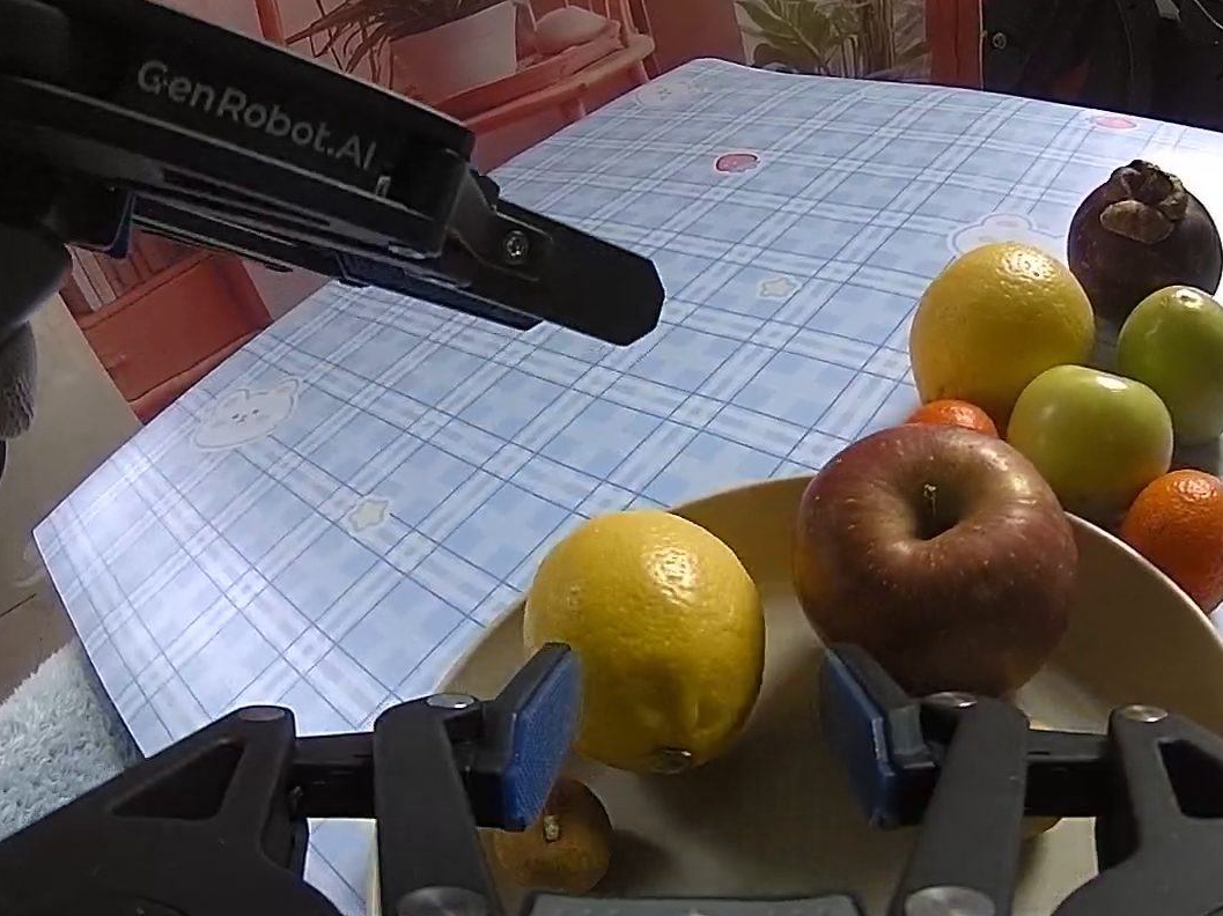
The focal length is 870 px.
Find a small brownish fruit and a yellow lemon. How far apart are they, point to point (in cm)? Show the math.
Small brownish fruit: pixel (562, 837), depth ≈ 16.6 cm
Yellow lemon: pixel (655, 635), depth ≈ 17.3 cm
Gap across the image ≈ 4.7 cm
Depth gap = 17.3 - 16.6 = 0.7 cm
Straight-line distance = √(gap across the image² + depth gap²) = √(4.7² + 0.7²) = 4.8 cm
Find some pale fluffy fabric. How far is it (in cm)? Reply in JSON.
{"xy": [7, 797], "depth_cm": 22.4}
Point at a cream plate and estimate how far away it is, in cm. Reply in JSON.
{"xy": [1152, 612], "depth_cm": 17.8}
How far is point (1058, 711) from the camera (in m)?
0.19
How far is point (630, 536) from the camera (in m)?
0.19
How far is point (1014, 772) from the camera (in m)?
0.08
